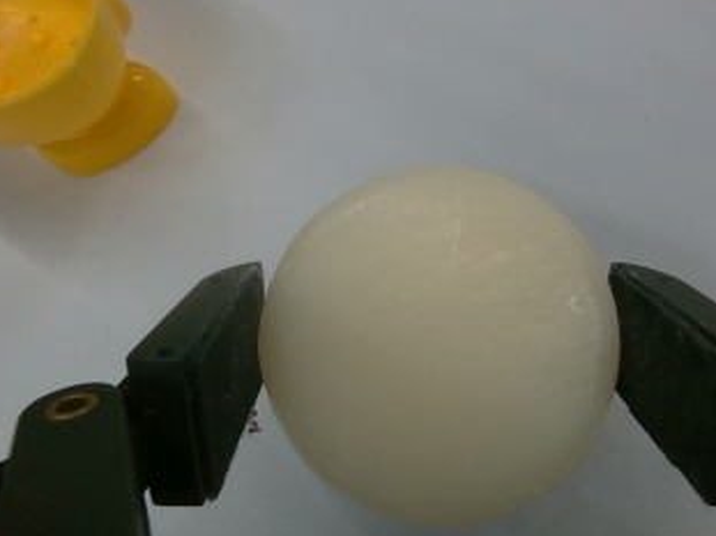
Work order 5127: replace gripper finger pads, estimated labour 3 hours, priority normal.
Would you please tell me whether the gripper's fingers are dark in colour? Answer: Yes, they are dark.
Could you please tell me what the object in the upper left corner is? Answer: A shiny yellow object, partly visible
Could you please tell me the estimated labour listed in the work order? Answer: 3 hours
how far apart the cream-white ball seen at x=438, y=339 and pixel x=422, y=132
In millimeters, please. Just the number. Answer: 103
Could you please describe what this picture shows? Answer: A dark two-fingered gripper holds a smooth, round, cream-white object over a pale surface, with part of a shiny yellow object in the upper left corner.
Let me know whether the cream-white ball seen at x=438, y=339 is farther from the camera than 50 millimetres. (Y/N) Answer: Y.
I want to know how far pixel x=217, y=203 is from the camera. In millimeters, please. Just the number. Answer: 172
